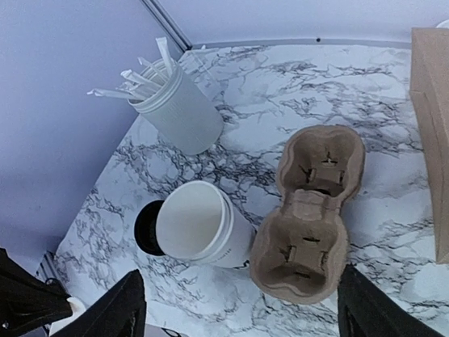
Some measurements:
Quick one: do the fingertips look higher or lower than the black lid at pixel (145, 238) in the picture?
lower
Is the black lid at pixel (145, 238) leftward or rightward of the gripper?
left
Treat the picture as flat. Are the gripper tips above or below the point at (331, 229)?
below
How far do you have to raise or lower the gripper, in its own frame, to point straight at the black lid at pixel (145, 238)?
down 23.7 cm
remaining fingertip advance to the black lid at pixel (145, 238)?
approximately 25.4 cm
